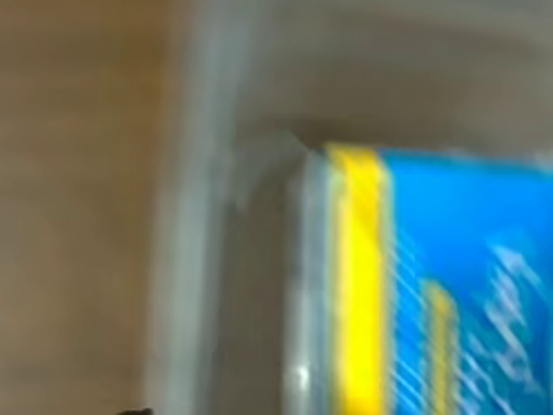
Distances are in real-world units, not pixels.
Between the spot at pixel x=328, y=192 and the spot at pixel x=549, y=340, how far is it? 2.6 inches
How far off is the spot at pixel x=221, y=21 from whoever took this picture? 10.1 inches
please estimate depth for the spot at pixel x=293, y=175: 9.8 inches
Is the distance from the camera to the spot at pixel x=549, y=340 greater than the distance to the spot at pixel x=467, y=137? no
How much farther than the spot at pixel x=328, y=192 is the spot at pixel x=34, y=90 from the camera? 2.5 inches
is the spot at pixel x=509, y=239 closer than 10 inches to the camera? yes
